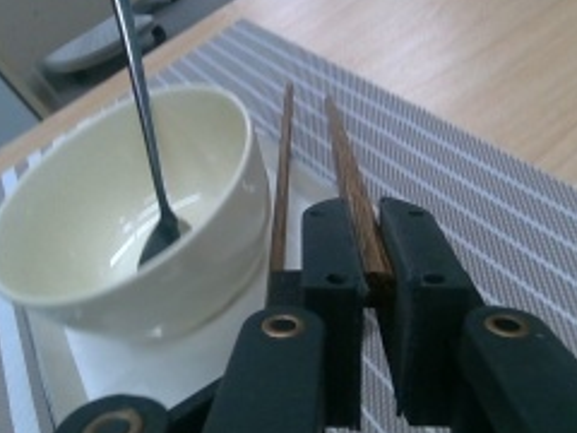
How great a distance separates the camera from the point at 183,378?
0.219 m

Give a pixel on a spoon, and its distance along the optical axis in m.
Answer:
(140, 107), 0.251 m

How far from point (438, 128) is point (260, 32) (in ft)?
0.654

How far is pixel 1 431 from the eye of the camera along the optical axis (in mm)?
238

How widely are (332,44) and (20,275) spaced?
24.7 centimetres

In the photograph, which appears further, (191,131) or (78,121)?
(78,121)

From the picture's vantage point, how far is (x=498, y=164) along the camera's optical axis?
0.783 feet

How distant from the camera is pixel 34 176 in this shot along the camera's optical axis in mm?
242

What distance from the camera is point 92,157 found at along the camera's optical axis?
0.255 metres

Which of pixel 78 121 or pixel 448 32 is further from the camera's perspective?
pixel 78 121

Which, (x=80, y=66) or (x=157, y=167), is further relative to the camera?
(x=80, y=66)

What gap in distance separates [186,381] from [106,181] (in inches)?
4.14

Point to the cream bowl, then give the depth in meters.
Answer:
[123,215], 0.262 meters

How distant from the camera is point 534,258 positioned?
0.201 metres

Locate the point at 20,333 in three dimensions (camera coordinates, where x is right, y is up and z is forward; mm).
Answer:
(-140, -61, 276)

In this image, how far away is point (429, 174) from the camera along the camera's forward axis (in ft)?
0.821

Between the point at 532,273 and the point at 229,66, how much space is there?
274 millimetres

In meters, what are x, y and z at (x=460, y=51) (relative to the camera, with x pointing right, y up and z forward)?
(0.103, 0.098, 0.306)

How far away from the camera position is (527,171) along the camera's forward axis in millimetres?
230
